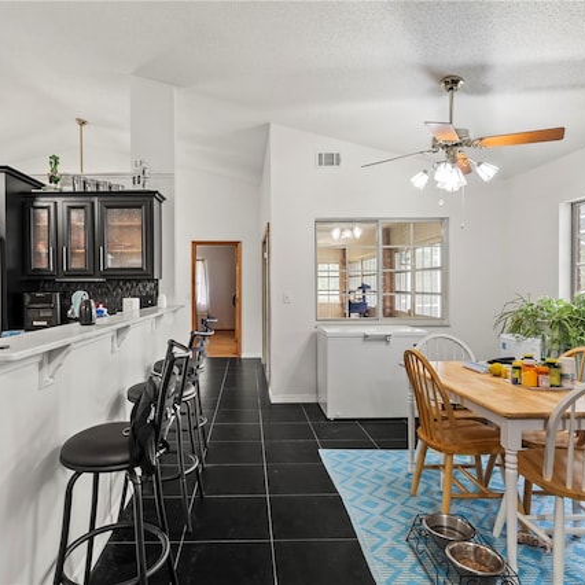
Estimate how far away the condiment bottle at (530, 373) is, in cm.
234.8
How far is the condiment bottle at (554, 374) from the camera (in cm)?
232.2
